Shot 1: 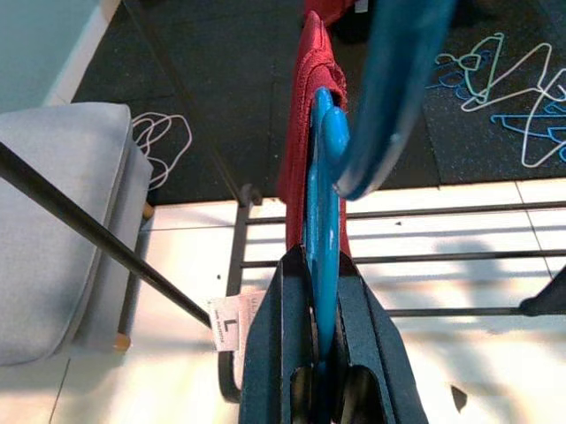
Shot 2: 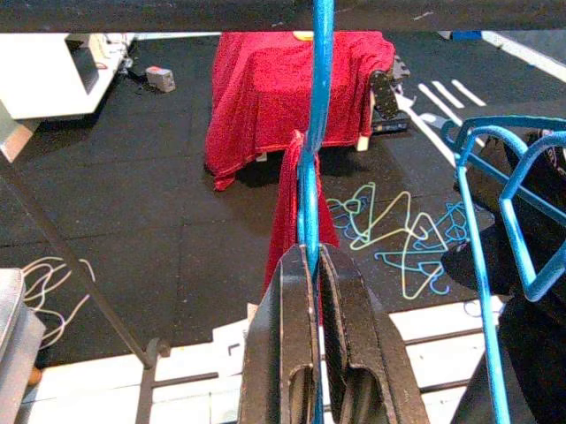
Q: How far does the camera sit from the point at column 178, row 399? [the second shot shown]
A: 860 millimetres
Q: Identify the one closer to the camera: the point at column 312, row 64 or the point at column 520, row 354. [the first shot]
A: the point at column 312, row 64
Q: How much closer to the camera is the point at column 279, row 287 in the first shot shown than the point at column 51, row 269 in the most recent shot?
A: 1071 millimetres
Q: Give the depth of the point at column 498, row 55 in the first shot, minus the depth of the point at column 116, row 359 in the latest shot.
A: 200 millimetres
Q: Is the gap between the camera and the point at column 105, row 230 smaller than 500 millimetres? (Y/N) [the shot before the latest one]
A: Y
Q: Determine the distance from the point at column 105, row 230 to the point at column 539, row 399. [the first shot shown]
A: 783 millimetres
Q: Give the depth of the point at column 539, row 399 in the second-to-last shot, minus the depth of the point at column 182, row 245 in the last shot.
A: -566 millimetres
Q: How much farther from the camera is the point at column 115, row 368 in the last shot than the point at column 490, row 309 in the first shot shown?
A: 245 millimetres
